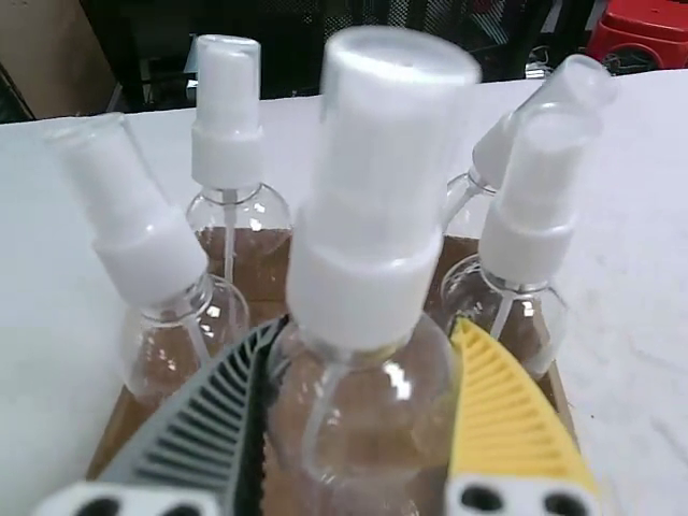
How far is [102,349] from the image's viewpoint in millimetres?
214

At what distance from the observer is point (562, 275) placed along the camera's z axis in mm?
254

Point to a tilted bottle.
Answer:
(151, 269)

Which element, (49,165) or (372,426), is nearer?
(372,426)

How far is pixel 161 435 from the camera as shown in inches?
3.34

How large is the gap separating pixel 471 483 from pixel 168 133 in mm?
305

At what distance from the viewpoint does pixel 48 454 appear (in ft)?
0.605

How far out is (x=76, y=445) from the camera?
18.7 cm

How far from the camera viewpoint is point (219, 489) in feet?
0.256

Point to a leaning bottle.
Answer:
(570, 92)

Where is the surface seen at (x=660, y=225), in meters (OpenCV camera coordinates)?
(0.189, -0.017, 0.285)

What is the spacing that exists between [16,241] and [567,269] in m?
0.285

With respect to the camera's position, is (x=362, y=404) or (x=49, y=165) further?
(x=49, y=165)

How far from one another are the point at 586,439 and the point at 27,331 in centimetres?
24.3

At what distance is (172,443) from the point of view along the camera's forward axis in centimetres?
8.3

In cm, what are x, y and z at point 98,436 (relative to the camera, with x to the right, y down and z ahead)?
(-9.2, 7.1, 19.0)

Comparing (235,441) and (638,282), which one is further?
(638,282)

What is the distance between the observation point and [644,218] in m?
0.287

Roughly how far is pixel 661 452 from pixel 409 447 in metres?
0.169

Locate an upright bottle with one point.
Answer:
[528, 226]
